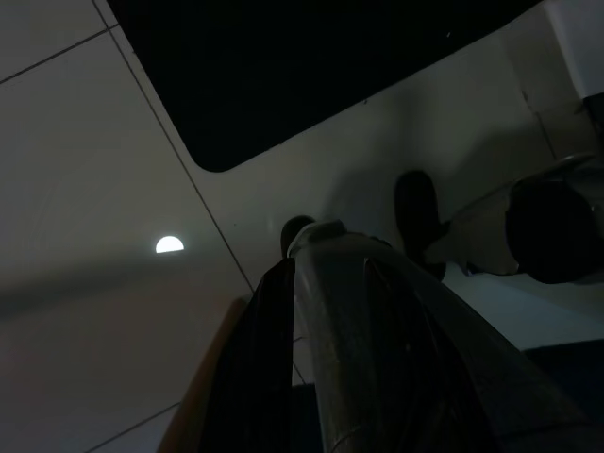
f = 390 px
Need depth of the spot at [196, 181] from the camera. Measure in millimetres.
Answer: 626 millimetres.
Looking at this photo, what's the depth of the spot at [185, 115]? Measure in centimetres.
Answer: 61 centimetres.
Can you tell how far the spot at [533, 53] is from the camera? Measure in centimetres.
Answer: 59 centimetres.
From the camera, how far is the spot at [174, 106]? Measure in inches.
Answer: 24 inches.
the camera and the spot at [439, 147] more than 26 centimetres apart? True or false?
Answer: True.
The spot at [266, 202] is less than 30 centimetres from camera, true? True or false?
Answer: False.
